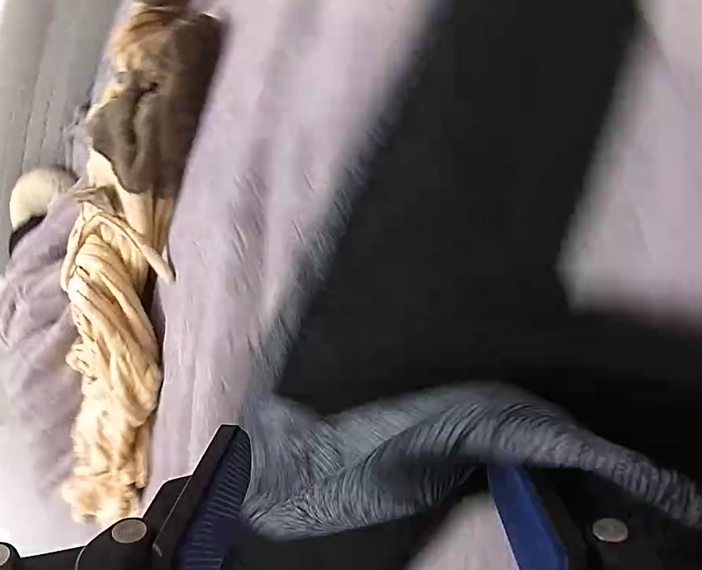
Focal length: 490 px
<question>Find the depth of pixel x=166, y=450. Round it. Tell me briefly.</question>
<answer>It's roughly 64 centimetres from the lens.</answer>
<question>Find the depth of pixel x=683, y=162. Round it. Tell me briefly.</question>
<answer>It's roughly 15 centimetres from the lens.</answer>
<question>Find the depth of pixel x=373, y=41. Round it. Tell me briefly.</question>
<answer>It's roughly 31 centimetres from the lens.</answer>
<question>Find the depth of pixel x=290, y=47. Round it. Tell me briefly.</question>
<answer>It's roughly 39 centimetres from the lens.</answer>
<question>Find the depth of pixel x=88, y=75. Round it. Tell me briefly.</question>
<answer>It's roughly 154 centimetres from the lens.</answer>
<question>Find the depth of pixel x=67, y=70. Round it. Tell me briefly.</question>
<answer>It's roughly 150 centimetres from the lens.</answer>
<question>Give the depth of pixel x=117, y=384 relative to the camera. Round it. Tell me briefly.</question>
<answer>Estimated at 70 centimetres.</answer>
